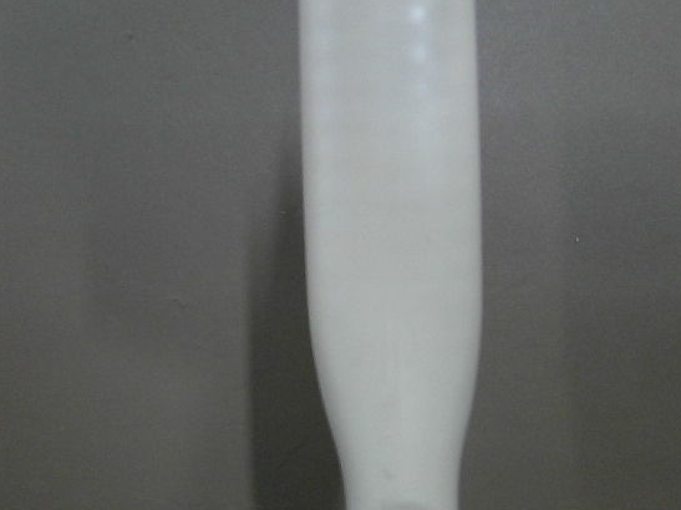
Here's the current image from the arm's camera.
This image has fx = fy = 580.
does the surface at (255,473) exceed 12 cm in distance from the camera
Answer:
Yes
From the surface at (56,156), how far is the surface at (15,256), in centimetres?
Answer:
5.2 cm
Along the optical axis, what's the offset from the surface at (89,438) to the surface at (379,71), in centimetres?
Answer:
-15.3 cm
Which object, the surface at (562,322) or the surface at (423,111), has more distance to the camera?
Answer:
The surface at (562,322)
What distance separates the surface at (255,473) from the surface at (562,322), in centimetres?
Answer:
15.5 cm
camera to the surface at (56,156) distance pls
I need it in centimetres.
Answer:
27.4 cm
